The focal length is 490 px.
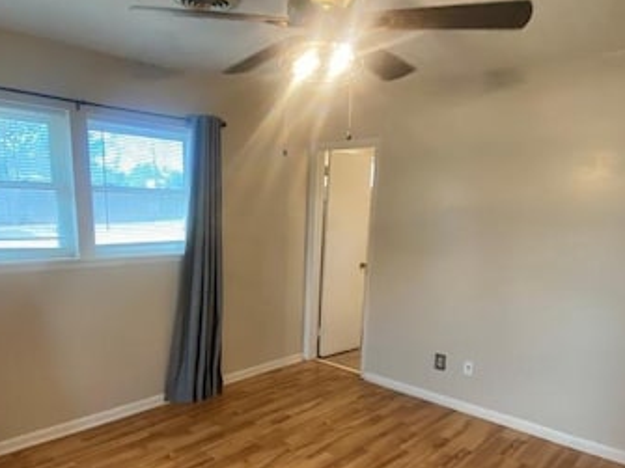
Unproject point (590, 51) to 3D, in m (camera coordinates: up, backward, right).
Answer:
(0.97, -3.04, 1.52)

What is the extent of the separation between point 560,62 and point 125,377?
3396 millimetres

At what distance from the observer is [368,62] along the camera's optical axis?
232 cm

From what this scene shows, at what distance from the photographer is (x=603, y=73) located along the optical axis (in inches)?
121

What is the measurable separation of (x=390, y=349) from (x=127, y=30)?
114 inches

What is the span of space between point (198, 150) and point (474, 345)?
2398 mm

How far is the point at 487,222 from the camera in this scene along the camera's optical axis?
351cm

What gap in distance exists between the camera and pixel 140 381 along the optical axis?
129 inches

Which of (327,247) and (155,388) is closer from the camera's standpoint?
(155,388)

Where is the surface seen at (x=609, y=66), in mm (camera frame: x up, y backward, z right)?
(893, -3056, 1641)

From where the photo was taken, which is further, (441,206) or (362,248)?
(362,248)

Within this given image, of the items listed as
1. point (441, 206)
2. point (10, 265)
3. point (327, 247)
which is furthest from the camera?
point (327, 247)

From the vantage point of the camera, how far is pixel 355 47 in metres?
2.72

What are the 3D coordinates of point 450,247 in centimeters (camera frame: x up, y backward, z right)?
(-14, -367, 99)

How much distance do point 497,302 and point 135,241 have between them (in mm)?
2532

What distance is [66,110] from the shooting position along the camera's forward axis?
2.88 m

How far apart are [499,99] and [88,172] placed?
2668 mm

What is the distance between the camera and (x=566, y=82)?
3201mm

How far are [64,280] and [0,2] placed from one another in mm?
1452

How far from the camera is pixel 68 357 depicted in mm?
2872

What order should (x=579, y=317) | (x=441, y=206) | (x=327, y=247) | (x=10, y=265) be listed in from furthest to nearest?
1. (x=327, y=247)
2. (x=441, y=206)
3. (x=579, y=317)
4. (x=10, y=265)

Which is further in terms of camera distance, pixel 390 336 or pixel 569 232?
pixel 390 336

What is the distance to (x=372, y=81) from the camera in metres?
3.98
